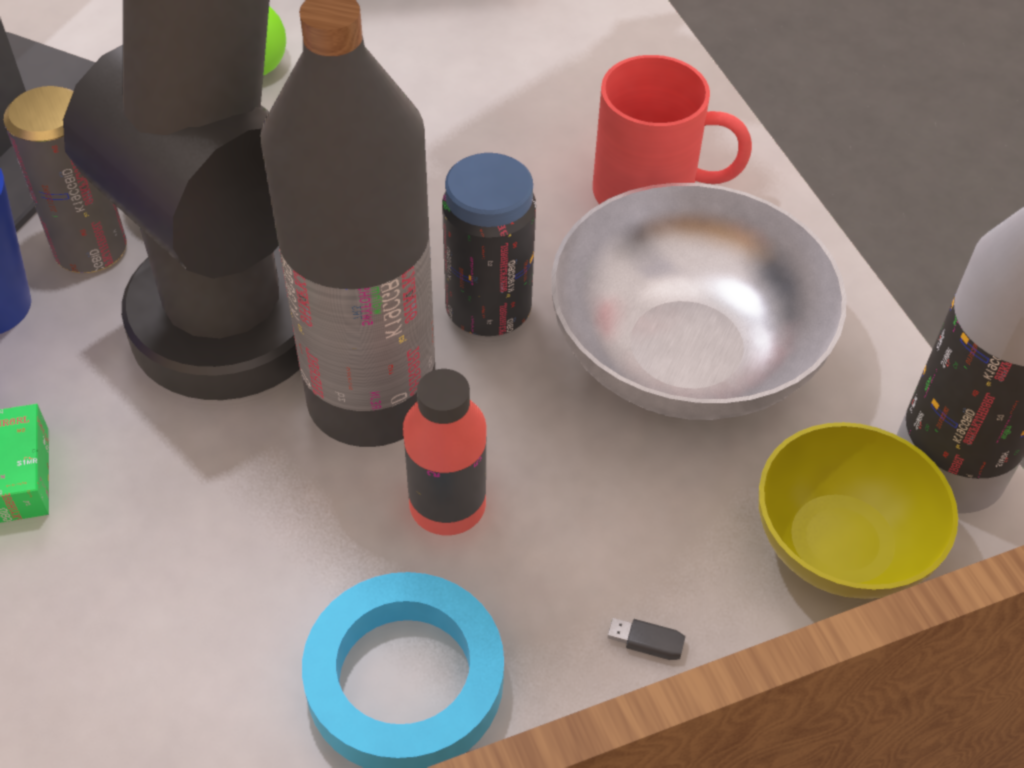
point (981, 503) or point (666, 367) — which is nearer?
point (981, 503)

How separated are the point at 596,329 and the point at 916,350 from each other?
22.5 cm

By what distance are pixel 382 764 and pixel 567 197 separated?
0.47 metres

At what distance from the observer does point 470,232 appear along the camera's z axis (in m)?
0.85

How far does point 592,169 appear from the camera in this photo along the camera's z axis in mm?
1040

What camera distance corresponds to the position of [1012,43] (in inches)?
98.58

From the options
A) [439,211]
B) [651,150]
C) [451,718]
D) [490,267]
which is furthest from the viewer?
[439,211]

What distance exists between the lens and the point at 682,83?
98.1cm

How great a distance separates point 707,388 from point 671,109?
23.3 centimetres

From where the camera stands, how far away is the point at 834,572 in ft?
2.68

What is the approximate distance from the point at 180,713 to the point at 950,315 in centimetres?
49.6

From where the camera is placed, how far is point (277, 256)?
93.0 centimetres

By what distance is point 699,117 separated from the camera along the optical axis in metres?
0.94

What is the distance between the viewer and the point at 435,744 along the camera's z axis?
2.380 ft

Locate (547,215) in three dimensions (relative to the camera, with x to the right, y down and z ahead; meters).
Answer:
(0.027, -0.127, 1.008)

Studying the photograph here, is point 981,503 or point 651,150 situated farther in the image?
point 651,150

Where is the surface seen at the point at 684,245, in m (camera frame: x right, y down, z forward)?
(0.124, -0.100, 0.959)

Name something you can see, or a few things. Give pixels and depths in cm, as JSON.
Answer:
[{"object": "bowl", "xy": [697, 299], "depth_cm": 95.3}]
